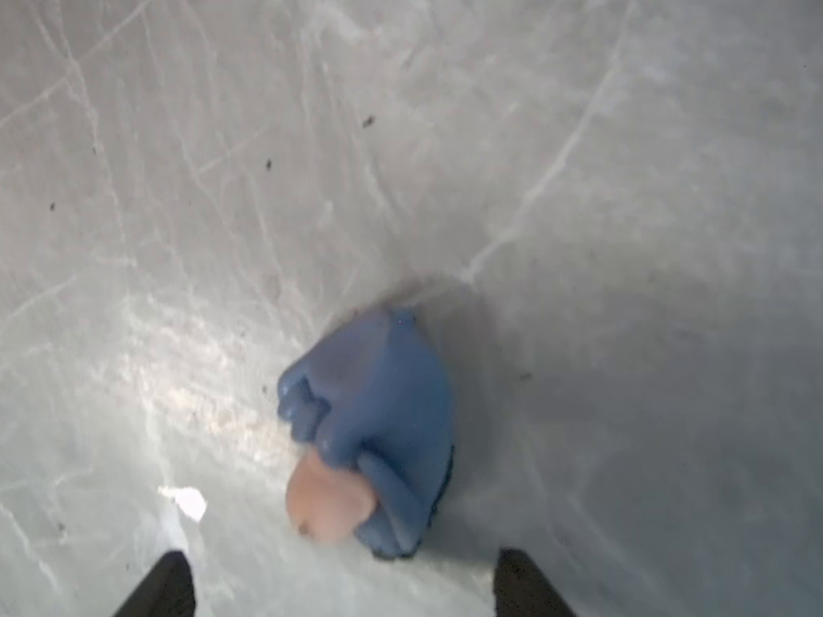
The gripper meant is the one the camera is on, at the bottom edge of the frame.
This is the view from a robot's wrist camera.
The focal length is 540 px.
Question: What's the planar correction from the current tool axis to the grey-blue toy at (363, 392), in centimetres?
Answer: 0.3 to the right / 2.7 up

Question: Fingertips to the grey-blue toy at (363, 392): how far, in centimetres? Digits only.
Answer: 3.1

